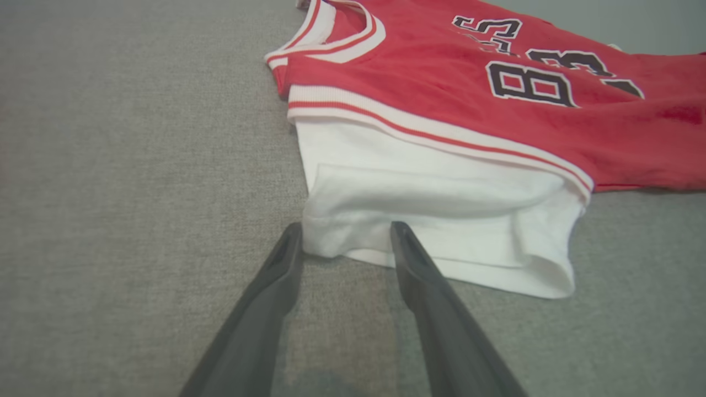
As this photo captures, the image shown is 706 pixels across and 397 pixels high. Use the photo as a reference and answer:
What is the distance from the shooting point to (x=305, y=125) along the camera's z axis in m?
0.134

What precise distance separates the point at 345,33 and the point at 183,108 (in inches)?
5.27

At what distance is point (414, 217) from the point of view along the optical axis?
0.374ft

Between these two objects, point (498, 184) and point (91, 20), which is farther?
point (91, 20)

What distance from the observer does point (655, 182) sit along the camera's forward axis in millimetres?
154

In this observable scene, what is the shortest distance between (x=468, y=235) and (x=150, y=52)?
0.682ft

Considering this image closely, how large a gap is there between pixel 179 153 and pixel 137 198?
1.03 inches

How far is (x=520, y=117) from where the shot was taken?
163 mm

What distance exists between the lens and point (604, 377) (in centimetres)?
10.3

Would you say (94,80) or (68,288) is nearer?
(68,288)

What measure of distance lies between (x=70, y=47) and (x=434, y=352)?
0.248m

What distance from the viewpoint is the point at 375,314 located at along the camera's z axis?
0.098m

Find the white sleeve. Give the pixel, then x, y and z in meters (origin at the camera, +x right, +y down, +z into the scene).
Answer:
(430, 220), at (0.033, 0.004, 0.116)

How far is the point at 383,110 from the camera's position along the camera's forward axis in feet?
0.461

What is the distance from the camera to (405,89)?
14.9 cm

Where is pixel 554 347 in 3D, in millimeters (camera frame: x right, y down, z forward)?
(80, 54, 105)

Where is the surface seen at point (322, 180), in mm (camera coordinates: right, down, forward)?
(-10, -11, 93)

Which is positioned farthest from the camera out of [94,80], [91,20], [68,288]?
[91,20]
